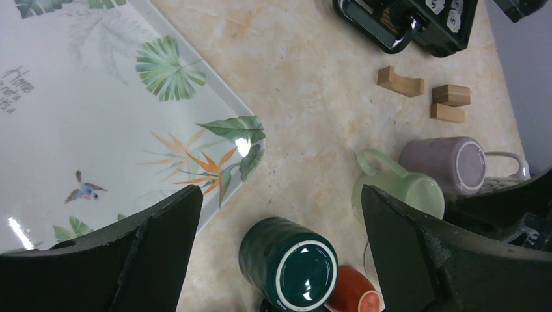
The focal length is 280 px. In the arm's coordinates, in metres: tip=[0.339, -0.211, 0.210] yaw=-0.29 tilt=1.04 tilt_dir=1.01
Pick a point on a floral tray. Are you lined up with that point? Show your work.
Floral tray: at (127, 126)
Where the gripper would land if it went straight down: (211, 189)
Offset right in the image ≈ -0.089 m
Offset up in the image ≈ 0.063 m
Image right, in the arm's axes = (cos(yaw), sin(yaw)) = (cos(-0.29), sin(-0.29)) = (0.958, -0.286)
Image up, in the arm's axes = (-sin(yaw), cos(yaw)) = (0.286, 0.958)
Move = offset right × image right + offset up × image up = -0.089 × (0.958, -0.286) + 0.063 × (0.286, 0.958) = (-0.067, 0.086) m
Target = tip + move = (0.339, -0.211) + (-0.067, 0.086) = (0.272, -0.125) m
Distance to move = √((-0.067)² + 0.086²) = 0.109 m
Lined up (within 0.02 m)? 0.109 ≥ 0.02, so no
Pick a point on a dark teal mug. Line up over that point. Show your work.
Dark teal mug: at (288, 258)
Where the gripper would land if it went straight down: (211, 189)
Offset right in the image ≈ 0.059 m
Offset up in the image ≈ -0.066 m
Image right, in the arm's axes = (cos(yaw), sin(yaw)) = (cos(-0.29), sin(-0.29)) = (0.958, -0.286)
Image up, in the arm's axes = (-sin(yaw), cos(yaw)) = (0.286, 0.958)
Move = offset right × image right + offset up × image up = 0.059 × (0.958, -0.286) + (-0.066) × (0.286, 0.958) = (0.038, -0.080) m
Target = tip + move = (0.339, -0.211) + (0.038, -0.080) = (0.377, -0.291) m
Distance to move = √(0.038² + (-0.080)²) = 0.089 m
Lined up already (within 0.02 m)? 0.089 ≥ 0.02, so no
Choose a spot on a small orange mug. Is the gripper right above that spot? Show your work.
Small orange mug: at (355, 296)
Where the gripper would land if it went straight down: (211, 189)
Offset right in the image ≈ 0.173 m
Offset up in the image ≈ -0.132 m
Image right, in the arm's axes = (cos(yaw), sin(yaw)) = (cos(-0.29), sin(-0.29)) = (0.958, -0.286)
Image up, in the arm's axes = (-sin(yaw), cos(yaw)) = (0.286, 0.958)
Move = offset right × image right + offset up × image up = 0.173 × (0.958, -0.286) + (-0.132) × (0.286, 0.958) = (0.128, -0.176) m
Target = tip + move = (0.339, -0.211) + (0.128, -0.176) = (0.467, -0.387) m
Distance to move = √(0.128² + (-0.176)²) = 0.218 m
Lined up (within 0.02 m)? 0.218 ≥ 0.02, so no
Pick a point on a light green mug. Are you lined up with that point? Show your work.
Light green mug: at (411, 186)
Where the gripper would land if it went straight down: (211, 189)
Offset right in the image ≈ 0.220 m
Offset up in the image ≈ 0.003 m
Image right, in the arm's axes = (cos(yaw), sin(yaw)) = (cos(-0.29), sin(-0.29)) = (0.958, -0.286)
Image up, in the arm's axes = (-sin(yaw), cos(yaw)) = (0.286, 0.958)
Move = offset right × image right + offset up × image up = 0.220 × (0.958, -0.286) + 0.003 × (0.286, 0.958) = (0.212, -0.060) m
Target = tip + move = (0.339, -0.211) + (0.212, -0.060) = (0.551, -0.271) m
Distance to move = √(0.212² + (-0.060)²) = 0.220 m
Lined up (within 0.02 m)? 0.220 ≥ 0.02, so no
